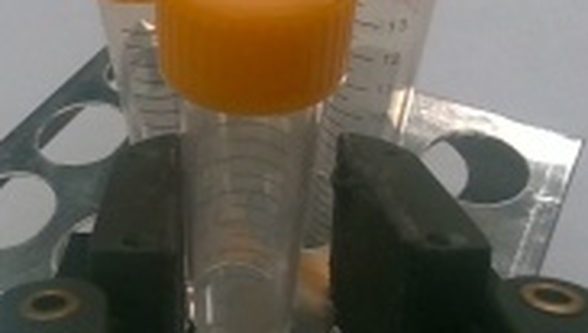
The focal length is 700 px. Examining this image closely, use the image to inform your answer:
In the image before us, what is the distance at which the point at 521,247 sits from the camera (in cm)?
11.7

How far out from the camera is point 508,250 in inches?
4.53

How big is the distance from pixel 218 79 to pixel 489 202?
0.074 meters

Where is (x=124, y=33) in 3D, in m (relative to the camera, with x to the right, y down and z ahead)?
(-0.022, -0.017, 0.089)

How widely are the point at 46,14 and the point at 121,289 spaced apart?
0.851ft

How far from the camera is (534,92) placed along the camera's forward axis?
0.266 m

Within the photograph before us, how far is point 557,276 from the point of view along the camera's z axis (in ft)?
0.678

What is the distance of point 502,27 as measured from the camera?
0.295m

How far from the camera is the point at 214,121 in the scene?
71 millimetres

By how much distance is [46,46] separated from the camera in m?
0.284

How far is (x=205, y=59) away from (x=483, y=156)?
8.2 cm

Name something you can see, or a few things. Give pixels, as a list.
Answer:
- clear tube (247, 140)

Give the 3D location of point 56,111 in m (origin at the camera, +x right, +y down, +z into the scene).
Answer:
(-0.050, -0.012, 0.143)

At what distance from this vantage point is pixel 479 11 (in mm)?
304
